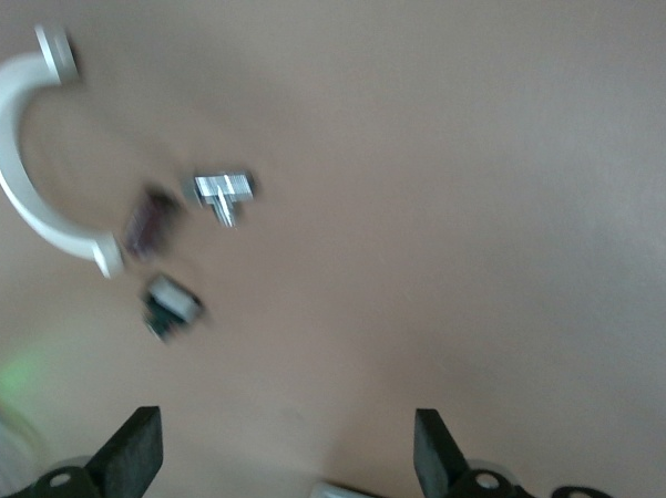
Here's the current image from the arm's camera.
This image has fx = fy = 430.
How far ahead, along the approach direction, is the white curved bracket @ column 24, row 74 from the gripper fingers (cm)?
19.0 centimetres
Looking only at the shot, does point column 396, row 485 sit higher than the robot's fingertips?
no
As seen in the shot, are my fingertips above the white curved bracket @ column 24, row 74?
no
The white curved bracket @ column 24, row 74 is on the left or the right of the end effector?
left
